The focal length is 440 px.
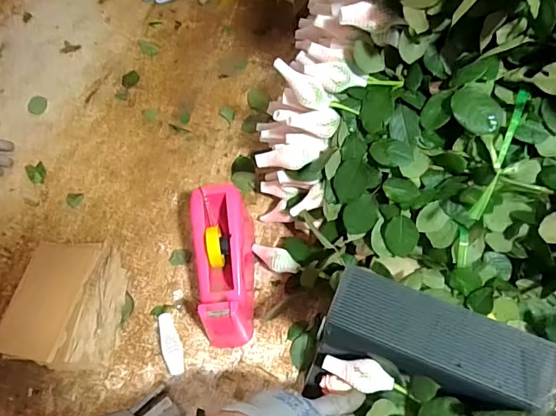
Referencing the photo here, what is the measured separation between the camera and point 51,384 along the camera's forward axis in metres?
0.58

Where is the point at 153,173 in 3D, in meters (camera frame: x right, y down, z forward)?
(-0.208, -0.058, 0.736)

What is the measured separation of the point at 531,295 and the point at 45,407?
667 mm

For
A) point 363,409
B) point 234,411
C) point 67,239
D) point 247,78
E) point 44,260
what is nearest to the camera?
point 234,411

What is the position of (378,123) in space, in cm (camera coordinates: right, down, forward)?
(12.3, -10.3, 53.4)

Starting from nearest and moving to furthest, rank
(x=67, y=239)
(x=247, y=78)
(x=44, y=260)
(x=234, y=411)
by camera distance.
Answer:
1. (x=234, y=411)
2. (x=44, y=260)
3. (x=67, y=239)
4. (x=247, y=78)

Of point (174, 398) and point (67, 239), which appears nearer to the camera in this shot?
point (174, 398)

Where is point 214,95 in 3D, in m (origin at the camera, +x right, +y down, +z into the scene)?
(-0.115, -0.204, 0.803)

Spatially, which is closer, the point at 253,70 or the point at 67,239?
the point at 67,239

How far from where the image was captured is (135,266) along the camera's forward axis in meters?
0.65

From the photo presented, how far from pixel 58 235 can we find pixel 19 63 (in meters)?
0.41

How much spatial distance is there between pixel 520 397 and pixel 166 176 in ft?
1.89

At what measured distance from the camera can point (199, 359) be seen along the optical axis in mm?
588

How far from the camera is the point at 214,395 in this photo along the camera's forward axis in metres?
0.57

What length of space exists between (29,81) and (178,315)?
1.851 feet

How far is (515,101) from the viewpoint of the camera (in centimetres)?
53.0

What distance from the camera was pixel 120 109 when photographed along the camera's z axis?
2.637 ft

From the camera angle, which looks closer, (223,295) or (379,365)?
(379,365)

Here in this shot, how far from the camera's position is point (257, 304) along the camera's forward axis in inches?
24.43

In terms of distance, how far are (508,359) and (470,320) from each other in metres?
0.05

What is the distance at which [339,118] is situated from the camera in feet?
1.78

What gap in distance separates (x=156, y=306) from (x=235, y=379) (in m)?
0.15

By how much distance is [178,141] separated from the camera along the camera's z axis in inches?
30.04
